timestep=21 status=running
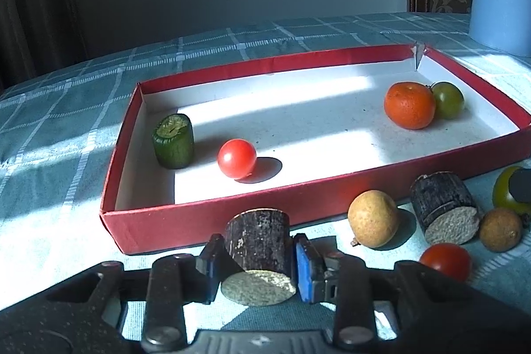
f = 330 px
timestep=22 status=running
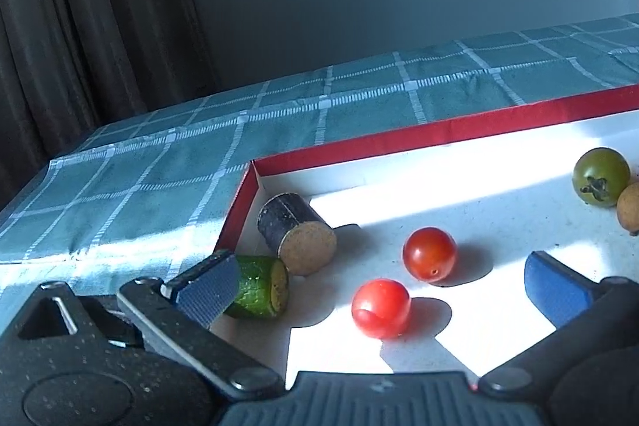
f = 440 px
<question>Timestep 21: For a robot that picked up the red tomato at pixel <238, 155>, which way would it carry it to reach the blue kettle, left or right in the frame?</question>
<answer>right</answer>
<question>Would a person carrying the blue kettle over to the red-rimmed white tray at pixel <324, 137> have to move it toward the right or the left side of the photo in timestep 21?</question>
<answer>left</answer>
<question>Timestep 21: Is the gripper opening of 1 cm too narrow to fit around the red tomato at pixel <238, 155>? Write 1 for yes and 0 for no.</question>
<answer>1</answer>
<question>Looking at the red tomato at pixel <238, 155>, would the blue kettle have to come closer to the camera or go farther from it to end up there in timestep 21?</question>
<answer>closer</answer>
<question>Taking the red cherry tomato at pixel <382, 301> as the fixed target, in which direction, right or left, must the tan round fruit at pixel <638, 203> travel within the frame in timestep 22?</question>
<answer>left</answer>
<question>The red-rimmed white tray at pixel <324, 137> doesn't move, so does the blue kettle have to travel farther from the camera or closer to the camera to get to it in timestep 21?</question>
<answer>closer</answer>
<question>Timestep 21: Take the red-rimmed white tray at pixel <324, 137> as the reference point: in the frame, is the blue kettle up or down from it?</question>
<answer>up</answer>
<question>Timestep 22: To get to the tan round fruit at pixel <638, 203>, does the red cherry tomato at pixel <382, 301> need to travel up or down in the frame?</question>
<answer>up</answer>
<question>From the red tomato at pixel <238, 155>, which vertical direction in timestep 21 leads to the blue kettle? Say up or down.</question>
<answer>up</answer>
